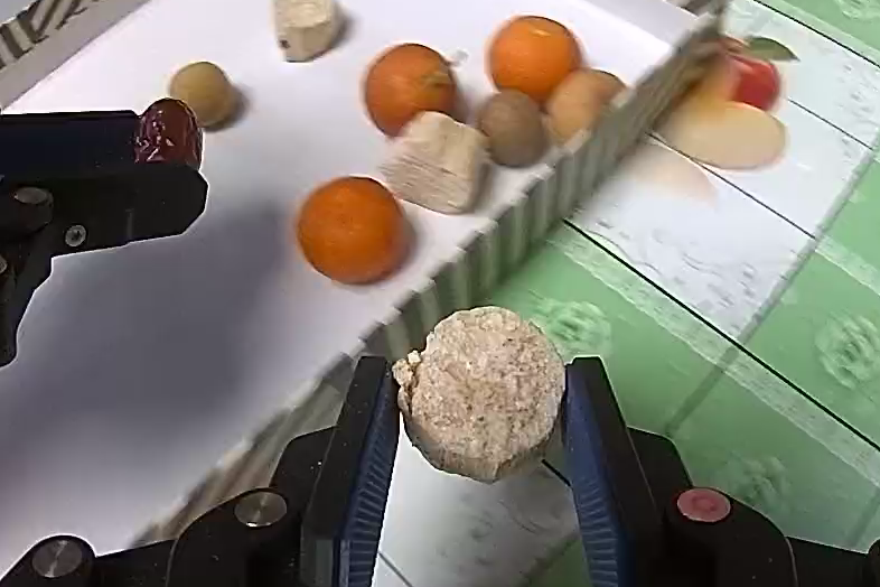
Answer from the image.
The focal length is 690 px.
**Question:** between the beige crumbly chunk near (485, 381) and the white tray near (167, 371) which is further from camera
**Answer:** The white tray

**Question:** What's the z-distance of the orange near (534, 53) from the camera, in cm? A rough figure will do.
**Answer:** 22 centimeters

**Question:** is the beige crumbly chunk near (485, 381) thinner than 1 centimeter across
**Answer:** No

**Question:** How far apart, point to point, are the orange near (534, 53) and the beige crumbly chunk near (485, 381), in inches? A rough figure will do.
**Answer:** 5 inches

